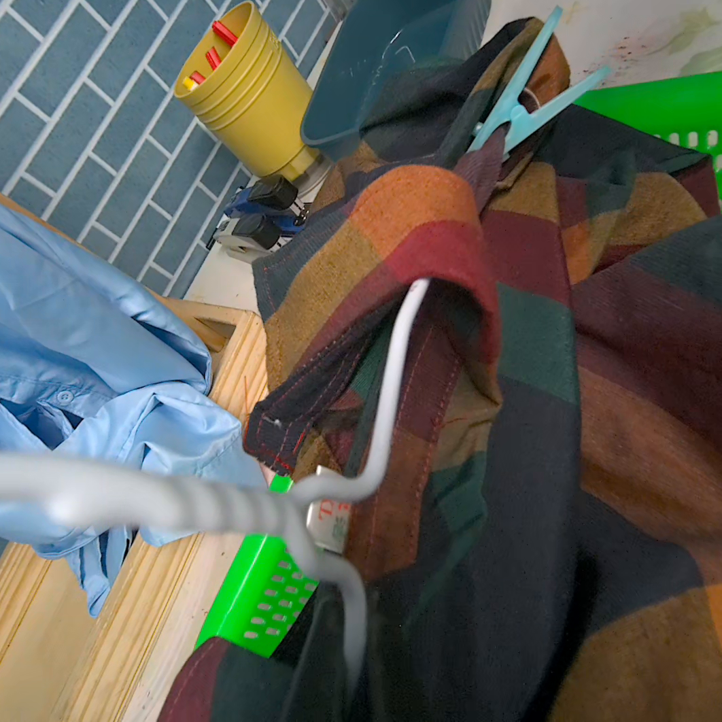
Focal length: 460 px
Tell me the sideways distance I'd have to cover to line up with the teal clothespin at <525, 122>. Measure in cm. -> 6.0 centimetres right
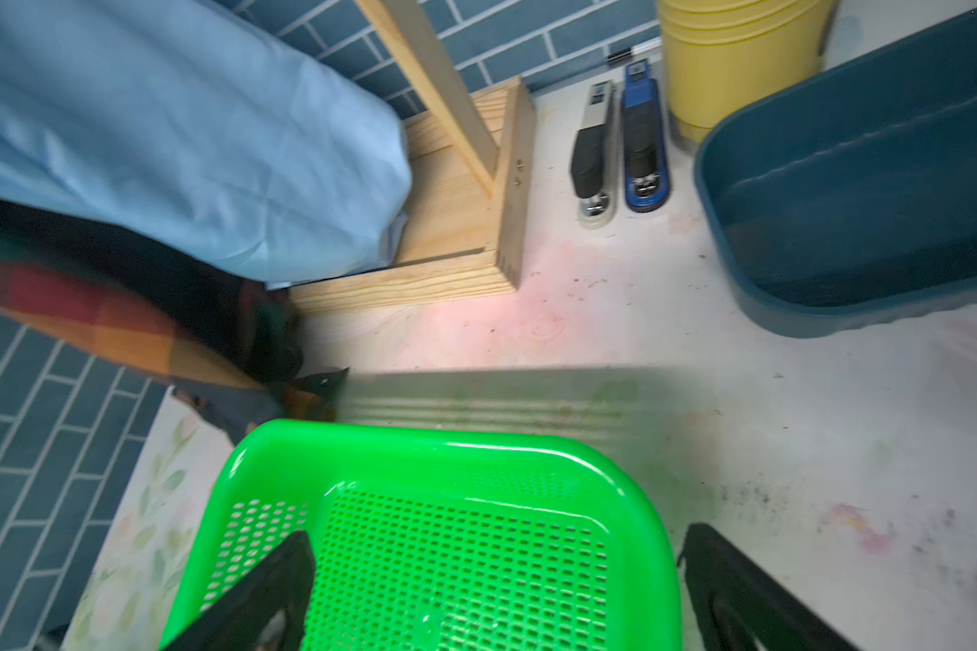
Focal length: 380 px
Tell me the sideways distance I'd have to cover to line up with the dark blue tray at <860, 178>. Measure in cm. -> 27.6 centimetres right
